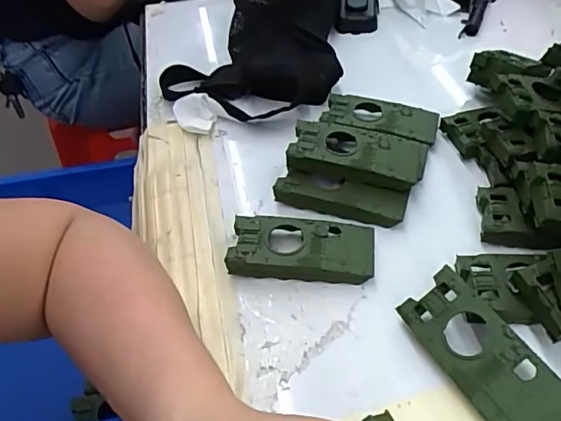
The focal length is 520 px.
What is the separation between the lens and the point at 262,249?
0.37 meters

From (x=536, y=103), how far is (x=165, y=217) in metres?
0.31

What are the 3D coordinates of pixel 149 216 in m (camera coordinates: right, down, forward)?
(-0.106, 0.004, 0.425)

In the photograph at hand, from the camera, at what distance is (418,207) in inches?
16.31

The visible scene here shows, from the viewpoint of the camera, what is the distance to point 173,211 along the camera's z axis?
421mm

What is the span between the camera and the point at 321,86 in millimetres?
501

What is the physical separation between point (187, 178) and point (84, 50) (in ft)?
1.78

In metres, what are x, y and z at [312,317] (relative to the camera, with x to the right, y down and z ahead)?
(0.022, 0.073, 0.354)

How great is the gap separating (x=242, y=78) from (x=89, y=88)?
1.659 ft

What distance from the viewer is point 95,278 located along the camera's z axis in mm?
311

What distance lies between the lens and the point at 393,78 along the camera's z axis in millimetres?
638

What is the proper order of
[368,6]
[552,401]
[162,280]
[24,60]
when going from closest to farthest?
[552,401]
[162,280]
[368,6]
[24,60]

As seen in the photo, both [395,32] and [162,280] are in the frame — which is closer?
[162,280]

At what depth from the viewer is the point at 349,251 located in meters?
0.37

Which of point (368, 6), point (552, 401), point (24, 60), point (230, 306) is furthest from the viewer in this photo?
point (24, 60)

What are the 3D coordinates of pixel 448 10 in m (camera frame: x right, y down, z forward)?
(0.207, -0.245, 0.613)

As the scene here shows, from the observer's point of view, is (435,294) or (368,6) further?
(368,6)

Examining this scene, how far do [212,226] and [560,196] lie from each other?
0.25 metres

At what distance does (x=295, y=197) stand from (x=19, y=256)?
0.20 m

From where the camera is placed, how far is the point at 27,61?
881mm

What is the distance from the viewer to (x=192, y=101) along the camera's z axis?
504 millimetres

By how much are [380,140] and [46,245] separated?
259mm

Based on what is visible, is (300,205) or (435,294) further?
(300,205)
